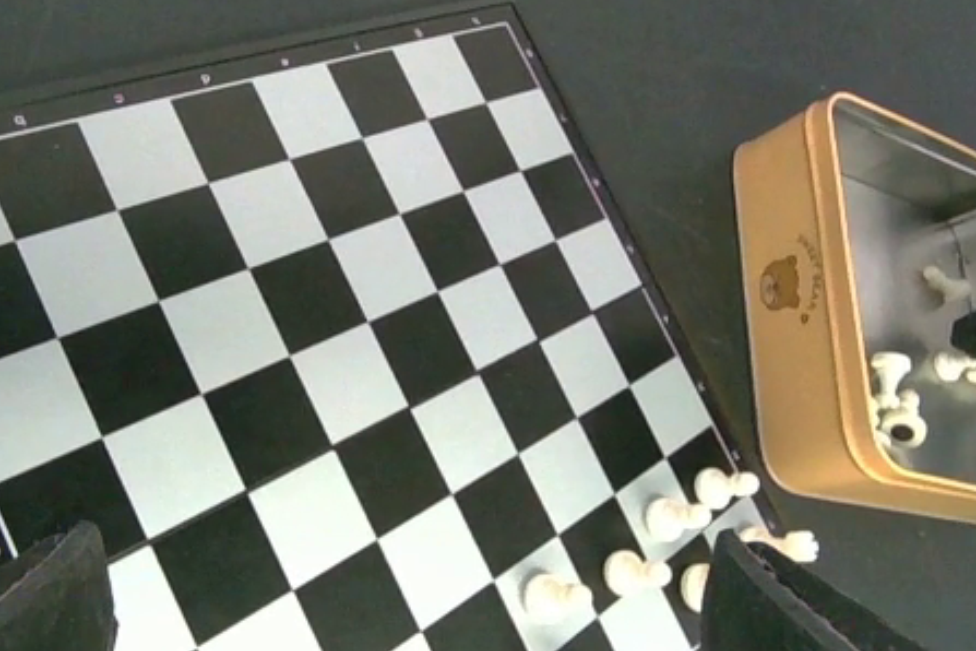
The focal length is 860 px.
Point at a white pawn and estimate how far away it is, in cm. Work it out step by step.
Pixel: (627, 573)
Edge pixels: (603, 573), (671, 573)
Span in the image = 671 − 603 = 68 px
Real span ≈ 2.4 cm
Depth = focal length × real span ÷ span in the image = 860 × 2.4 ÷ 68 = 30.4 cm
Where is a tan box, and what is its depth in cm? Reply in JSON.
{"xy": [841, 219], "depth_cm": 37.1}
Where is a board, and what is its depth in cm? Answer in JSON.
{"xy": [302, 315], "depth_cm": 28.3}
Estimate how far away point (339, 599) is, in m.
0.259
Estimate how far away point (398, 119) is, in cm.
32.7
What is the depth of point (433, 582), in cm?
27.5
